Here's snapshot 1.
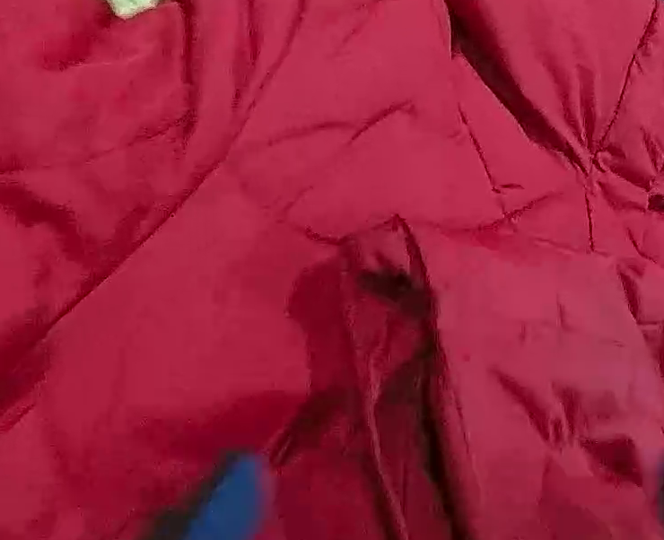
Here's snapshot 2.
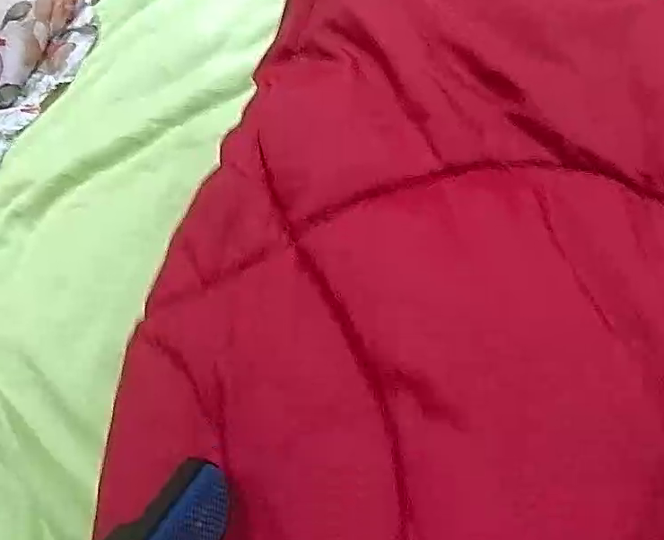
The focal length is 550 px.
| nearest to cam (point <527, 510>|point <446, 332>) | point <527, 510> |
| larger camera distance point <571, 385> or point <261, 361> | point <261, 361> |
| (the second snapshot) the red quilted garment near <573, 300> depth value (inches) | 4.4 |
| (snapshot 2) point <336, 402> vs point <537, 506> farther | point <336, 402> |
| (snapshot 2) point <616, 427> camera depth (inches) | 3.8 |
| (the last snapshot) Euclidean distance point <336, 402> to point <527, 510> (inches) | 1.7 |
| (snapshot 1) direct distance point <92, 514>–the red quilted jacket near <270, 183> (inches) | 3.9 |
